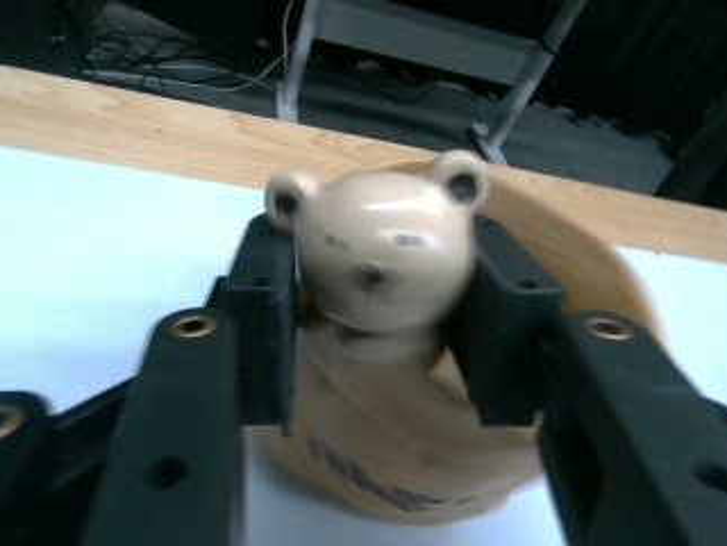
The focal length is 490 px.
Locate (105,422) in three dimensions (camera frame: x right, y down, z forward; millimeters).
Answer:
(-37, 22, 69)

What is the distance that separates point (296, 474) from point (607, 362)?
0.10 m

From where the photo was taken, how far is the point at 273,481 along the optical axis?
13.9cm

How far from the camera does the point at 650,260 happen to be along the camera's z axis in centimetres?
29.9

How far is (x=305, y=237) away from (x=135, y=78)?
1.61 m

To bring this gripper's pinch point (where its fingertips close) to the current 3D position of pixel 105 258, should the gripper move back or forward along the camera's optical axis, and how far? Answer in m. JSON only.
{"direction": "forward", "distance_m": 0.066}

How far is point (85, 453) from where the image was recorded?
65 millimetres

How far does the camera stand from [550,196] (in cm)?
35.6

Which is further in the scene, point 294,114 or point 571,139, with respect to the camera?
point 571,139

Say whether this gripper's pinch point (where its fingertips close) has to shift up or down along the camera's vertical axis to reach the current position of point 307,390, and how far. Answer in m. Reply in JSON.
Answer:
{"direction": "down", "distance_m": 0.030}

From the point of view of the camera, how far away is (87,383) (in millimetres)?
141

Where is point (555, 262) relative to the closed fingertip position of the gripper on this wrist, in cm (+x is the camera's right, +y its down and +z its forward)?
(4.7, 0.2, 1.0)

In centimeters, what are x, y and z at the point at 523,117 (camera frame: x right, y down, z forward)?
(66.9, -65.4, 211.2)

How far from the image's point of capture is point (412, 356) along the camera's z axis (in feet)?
0.32

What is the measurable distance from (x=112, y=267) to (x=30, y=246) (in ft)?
0.09

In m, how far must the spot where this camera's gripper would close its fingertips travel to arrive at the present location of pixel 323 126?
1.51

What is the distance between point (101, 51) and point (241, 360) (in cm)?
176.1

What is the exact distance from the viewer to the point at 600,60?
6.902ft

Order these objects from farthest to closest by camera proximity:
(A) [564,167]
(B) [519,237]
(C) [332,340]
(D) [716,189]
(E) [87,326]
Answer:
(A) [564,167] > (D) [716,189] > (E) [87,326] > (B) [519,237] > (C) [332,340]

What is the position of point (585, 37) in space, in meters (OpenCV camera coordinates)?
(0.885, -0.944, 2.025)

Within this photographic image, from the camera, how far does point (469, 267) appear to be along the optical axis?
9.0cm

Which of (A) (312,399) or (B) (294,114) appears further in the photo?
(B) (294,114)

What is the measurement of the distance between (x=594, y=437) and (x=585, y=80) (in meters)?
2.44

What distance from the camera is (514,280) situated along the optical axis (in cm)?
8.1

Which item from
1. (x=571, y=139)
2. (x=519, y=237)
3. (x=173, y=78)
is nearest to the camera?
(x=519, y=237)

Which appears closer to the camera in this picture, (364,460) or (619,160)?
(364,460)

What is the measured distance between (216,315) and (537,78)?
1735 mm
